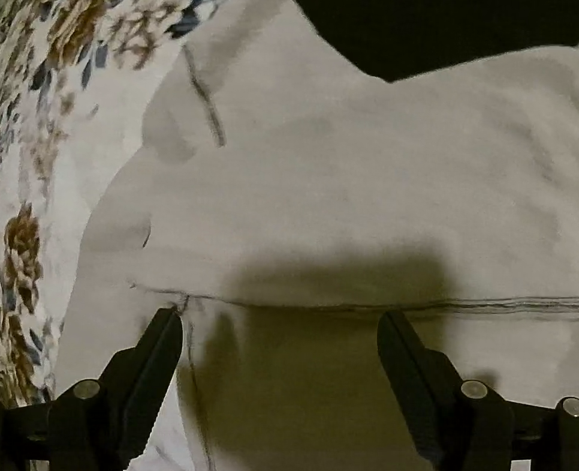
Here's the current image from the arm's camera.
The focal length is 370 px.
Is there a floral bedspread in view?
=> Yes
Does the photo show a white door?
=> No
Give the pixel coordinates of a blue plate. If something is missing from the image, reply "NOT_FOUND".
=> NOT_FOUND
